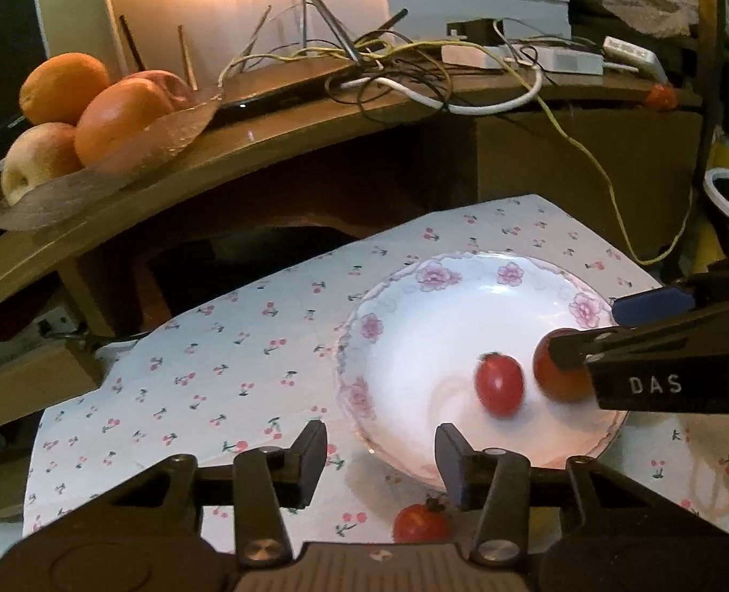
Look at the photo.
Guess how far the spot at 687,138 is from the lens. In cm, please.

roughly 42.0 cm

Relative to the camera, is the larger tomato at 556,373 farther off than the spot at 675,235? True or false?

false

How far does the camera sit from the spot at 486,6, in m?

roughly 0.556 m

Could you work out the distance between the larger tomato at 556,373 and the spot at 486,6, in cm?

roughly 68.4 cm

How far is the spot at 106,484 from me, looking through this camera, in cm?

roughly 22.0 cm

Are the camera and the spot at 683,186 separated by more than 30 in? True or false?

false

